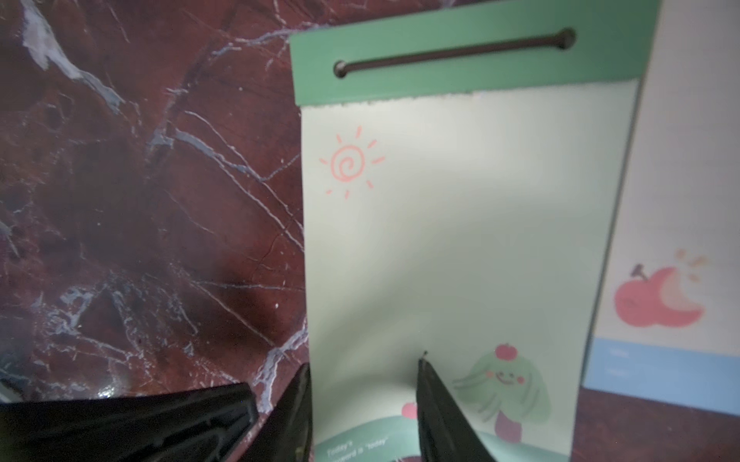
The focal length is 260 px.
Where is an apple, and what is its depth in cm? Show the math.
Position in the image: (651, 302)
Edges: (659, 269), (659, 324)
Span in the image = 324 - 269 = 55 px
Real span: about 1.5 cm
Depth = focal length * real span / span in the image = 260 * 1.5 / 55 = 7.1 cm
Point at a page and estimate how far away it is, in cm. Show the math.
Position in the image: (461, 191)
Edges: (468, 94), (479, 431)
Span in the image = sqrt((479 - 468)^2 + (431 - 94)^2) = 337 px
Real span: about 10.6 cm
Depth = focal length * real span / span in the image = 260 * 10.6 / 337 = 8.2 cm
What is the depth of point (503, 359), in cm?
8.7
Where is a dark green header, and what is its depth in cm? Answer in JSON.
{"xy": [607, 55], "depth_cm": 6.5}
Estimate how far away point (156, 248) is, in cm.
13.6
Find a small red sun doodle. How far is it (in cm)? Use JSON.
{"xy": [348, 162], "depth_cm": 8.9}
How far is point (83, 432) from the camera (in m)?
0.078
